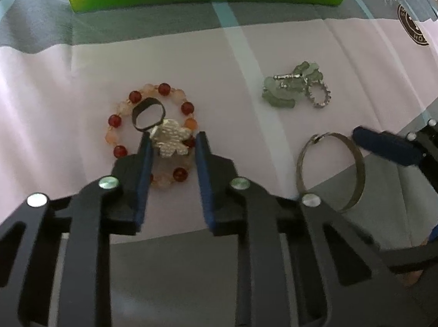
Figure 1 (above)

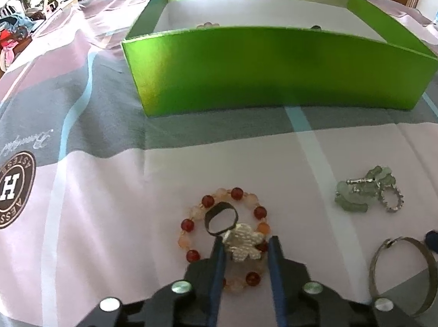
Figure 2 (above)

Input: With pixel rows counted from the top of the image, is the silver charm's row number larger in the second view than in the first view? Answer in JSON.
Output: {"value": "yes"}
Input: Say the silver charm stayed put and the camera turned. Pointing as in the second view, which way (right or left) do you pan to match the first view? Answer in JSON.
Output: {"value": "right"}
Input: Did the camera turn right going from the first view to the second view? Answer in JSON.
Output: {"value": "no"}
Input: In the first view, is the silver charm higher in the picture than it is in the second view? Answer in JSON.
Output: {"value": "yes"}
